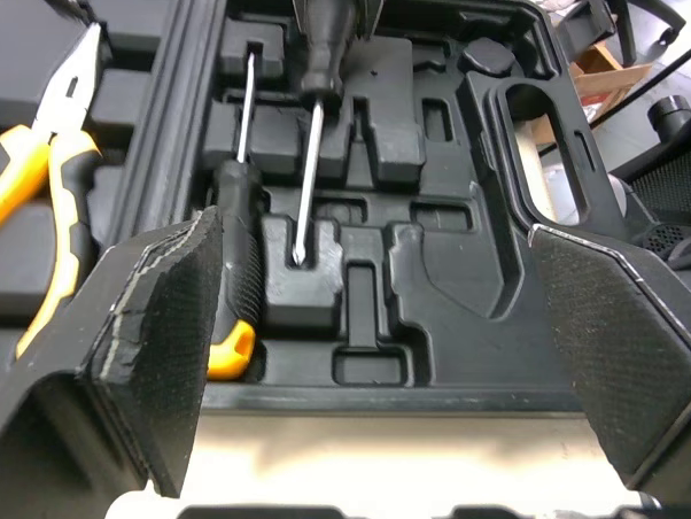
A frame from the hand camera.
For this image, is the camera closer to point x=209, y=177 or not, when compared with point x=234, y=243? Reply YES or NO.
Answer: NO
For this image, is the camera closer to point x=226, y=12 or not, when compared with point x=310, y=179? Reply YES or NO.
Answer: NO
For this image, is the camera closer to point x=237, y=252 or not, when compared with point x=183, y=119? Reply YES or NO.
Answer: YES
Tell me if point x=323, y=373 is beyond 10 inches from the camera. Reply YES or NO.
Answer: NO
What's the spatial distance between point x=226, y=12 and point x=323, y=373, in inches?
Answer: The distance is about 7.8 inches.
